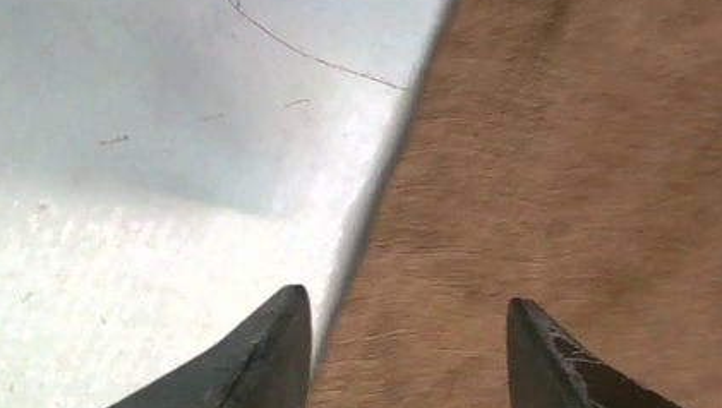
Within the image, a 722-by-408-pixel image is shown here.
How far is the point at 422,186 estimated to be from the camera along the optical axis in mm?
176

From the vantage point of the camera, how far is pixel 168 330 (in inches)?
6.61

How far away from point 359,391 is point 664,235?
108 millimetres

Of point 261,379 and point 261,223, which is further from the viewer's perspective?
point 261,223

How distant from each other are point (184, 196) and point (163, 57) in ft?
0.097

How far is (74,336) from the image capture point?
0.520ft

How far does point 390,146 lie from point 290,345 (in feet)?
0.187

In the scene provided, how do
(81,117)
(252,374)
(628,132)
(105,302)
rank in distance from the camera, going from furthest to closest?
(628,132) > (105,302) > (81,117) > (252,374)

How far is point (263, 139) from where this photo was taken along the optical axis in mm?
152

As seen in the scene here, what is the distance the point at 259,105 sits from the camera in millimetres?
148

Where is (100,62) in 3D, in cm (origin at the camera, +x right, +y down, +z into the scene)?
(-4.5, -2.4, 13.1)

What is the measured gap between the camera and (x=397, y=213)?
177 mm

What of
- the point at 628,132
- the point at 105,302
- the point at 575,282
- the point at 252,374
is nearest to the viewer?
the point at 252,374

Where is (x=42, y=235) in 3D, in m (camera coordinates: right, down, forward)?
(-0.060, 0.006, 0.144)

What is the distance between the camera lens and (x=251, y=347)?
0.111 m

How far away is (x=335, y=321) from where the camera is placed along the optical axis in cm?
18.8

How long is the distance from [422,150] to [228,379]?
0.284 feet

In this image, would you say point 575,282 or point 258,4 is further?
point 575,282

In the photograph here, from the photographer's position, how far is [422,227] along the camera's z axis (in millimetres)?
183

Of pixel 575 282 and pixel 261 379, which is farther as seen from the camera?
pixel 575 282

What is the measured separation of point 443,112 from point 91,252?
8.0 centimetres

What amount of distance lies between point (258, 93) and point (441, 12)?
41mm

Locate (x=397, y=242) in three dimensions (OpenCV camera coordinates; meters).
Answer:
(0.009, 0.010, 0.182)
